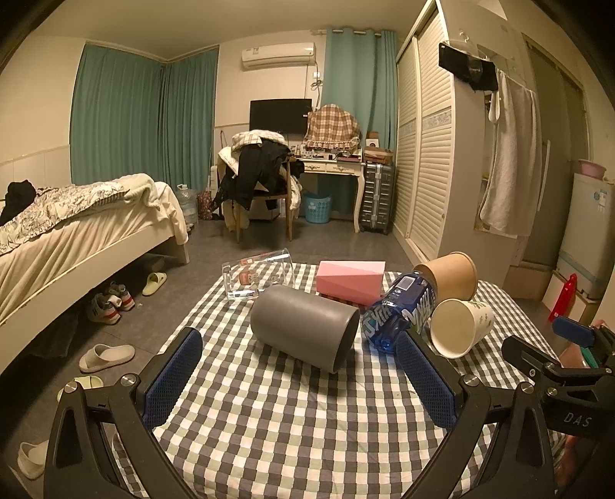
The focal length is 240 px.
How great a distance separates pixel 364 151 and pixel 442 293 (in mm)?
2374

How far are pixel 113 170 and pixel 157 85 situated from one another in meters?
1.485

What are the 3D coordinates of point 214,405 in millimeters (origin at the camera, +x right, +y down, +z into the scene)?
(-77, 130, 178)

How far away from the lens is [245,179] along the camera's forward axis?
4.980ft

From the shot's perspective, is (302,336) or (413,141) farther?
(413,141)

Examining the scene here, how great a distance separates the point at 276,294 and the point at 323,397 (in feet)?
0.370

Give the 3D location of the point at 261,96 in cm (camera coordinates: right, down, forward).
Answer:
(-44.9, -200.1, 229.9)

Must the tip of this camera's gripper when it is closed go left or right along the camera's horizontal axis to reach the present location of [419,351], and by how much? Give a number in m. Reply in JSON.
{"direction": "right", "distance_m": 0.050}

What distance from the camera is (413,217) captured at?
5.929 feet

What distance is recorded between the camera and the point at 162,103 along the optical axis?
2451mm

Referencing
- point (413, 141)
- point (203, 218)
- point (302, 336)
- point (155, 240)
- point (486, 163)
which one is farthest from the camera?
point (203, 218)

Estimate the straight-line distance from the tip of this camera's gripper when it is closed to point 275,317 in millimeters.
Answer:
99

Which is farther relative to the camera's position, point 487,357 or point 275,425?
point 487,357

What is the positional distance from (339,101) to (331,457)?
2.872 metres

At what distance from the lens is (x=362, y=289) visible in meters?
0.319

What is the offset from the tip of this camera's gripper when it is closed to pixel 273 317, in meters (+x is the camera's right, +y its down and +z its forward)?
(-0.024, 0.018, 0.095)

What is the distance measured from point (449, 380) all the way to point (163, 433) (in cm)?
21.2

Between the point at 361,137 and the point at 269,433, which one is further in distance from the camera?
the point at 361,137

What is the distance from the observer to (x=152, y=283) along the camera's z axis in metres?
1.255

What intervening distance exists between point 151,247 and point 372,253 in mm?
1621

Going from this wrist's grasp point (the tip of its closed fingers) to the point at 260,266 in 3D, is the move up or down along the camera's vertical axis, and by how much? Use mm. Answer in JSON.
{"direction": "up", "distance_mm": 29}

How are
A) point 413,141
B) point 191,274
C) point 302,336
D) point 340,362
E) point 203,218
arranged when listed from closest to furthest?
point 302,336 → point 340,362 → point 191,274 → point 413,141 → point 203,218

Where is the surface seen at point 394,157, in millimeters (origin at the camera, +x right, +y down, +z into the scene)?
(1064, -1171, 2289)

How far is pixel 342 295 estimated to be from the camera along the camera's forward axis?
334 millimetres

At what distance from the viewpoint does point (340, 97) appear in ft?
7.078

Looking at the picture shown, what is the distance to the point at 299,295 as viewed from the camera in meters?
0.238

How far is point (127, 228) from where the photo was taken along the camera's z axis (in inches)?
39.19
